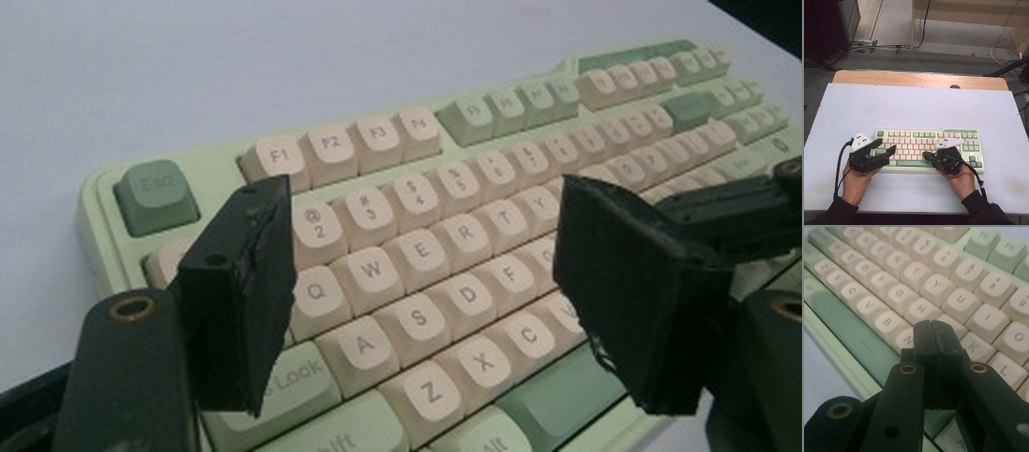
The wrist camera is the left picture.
- How far off is the letter keys at pixel (x=429, y=319) from whoever took this picture in mm?
- 143 mm
- Estimate the letter keys at pixel (x=429, y=319)'s real width, not how big it looks in the image. In mm, please.
- 17 mm
